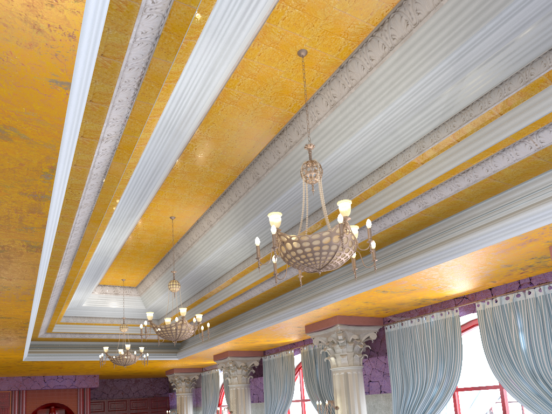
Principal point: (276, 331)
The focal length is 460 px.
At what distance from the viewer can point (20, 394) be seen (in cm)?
1582

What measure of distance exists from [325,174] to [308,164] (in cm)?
149

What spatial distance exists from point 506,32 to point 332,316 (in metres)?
5.14

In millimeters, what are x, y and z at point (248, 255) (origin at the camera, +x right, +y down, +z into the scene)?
(-460, -1274, 7809)

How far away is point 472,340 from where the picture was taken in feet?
24.7

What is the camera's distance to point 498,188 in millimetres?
4695

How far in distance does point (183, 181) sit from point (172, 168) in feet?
1.27

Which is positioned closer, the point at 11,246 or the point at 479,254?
the point at 11,246

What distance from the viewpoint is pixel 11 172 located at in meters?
2.75

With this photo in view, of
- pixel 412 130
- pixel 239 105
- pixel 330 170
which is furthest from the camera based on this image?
pixel 330 170

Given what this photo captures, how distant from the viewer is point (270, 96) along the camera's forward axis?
4807mm

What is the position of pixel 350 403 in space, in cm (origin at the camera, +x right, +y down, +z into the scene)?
(134, 130, 826)

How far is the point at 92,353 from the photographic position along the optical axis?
484 inches

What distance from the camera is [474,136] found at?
4171 millimetres

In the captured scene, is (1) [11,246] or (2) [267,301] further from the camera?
(2) [267,301]

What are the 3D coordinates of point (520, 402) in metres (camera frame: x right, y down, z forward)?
(3.24, 0.95, 6.13)

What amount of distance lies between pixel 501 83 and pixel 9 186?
12.5ft

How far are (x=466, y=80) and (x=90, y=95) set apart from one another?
3035 millimetres

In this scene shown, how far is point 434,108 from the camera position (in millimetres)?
4247

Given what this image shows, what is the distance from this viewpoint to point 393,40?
394 cm

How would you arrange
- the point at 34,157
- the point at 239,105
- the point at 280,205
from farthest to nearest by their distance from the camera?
the point at 280,205
the point at 239,105
the point at 34,157

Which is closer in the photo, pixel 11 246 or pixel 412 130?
pixel 11 246

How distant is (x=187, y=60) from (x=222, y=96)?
173 centimetres
